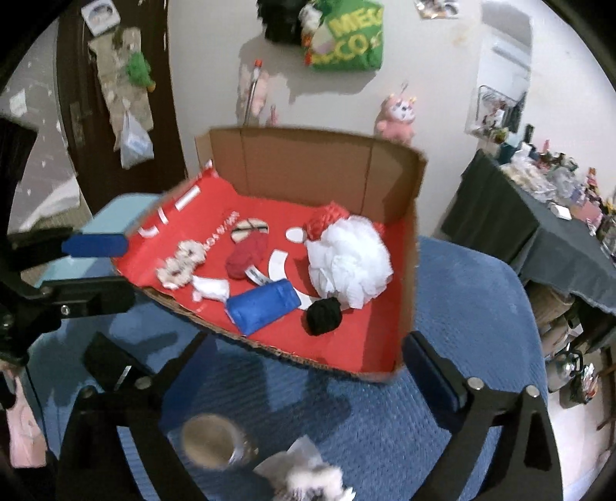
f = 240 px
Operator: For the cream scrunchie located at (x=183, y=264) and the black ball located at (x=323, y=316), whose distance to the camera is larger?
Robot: cream scrunchie
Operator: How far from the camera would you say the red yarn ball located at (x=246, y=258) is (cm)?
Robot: 26.5
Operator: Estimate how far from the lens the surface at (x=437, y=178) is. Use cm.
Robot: 104.0
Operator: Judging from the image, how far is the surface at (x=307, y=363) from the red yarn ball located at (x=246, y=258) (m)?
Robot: 0.141
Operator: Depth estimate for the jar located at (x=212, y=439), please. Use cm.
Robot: 10.7
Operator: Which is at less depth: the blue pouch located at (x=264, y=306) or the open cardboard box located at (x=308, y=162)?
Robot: blue pouch
